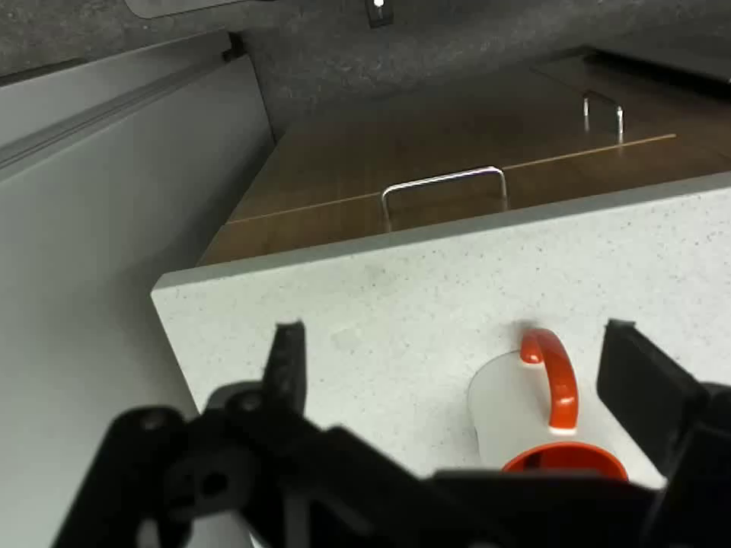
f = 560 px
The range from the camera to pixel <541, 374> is 15.5 in.
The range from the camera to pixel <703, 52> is 29.3 in.
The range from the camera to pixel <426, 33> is 46.8 in.
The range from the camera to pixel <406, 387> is 17.4 in.
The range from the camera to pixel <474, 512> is 3.1 in.
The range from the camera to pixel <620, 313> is 16.1 in.
